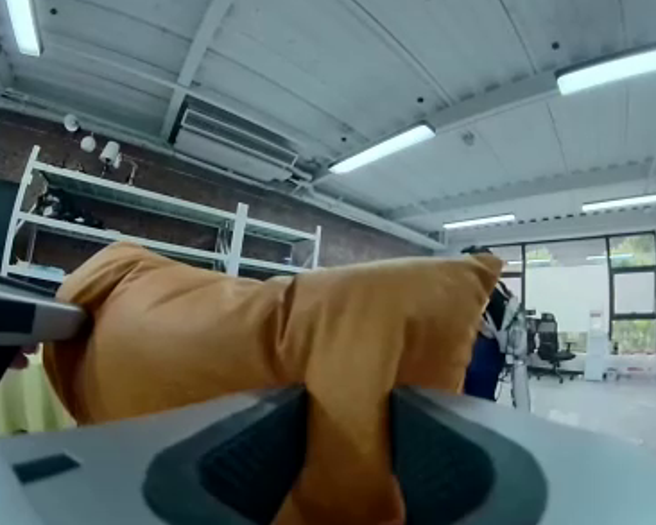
### How far into the scene is the spot at pixel (207, 192), counting from the camera (feet)?
By my estimate, the spot at pixel (207, 192) is 9.9ft from the camera.

### How far into the scene is the spot at pixel (382, 144), counting from the camera (feet)?
By my estimate, the spot at pixel (382, 144) is 7.1ft from the camera.

### How far into the scene is the spot at pixel (560, 146), counting from the camera (feet)?
By my estimate, the spot at pixel (560, 146) is 7.0ft from the camera.

